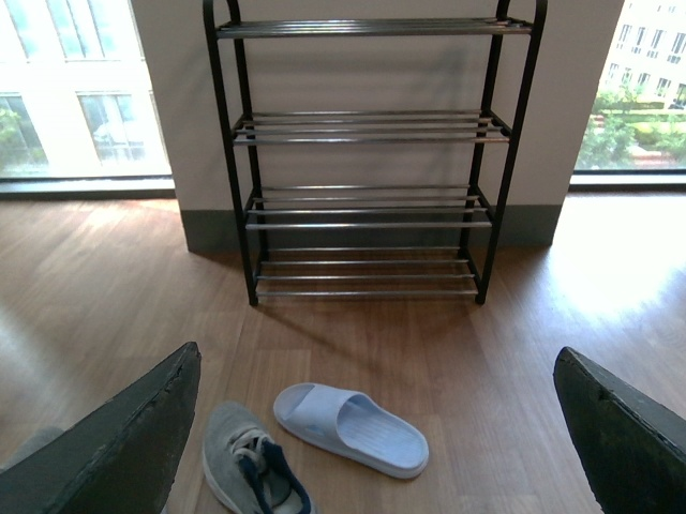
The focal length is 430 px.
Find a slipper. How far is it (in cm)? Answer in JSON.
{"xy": [341, 422], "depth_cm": 63.4}
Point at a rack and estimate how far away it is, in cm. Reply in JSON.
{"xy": [282, 267], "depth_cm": 104.3}
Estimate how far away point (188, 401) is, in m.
0.091
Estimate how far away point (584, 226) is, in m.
1.215
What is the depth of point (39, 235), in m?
1.151
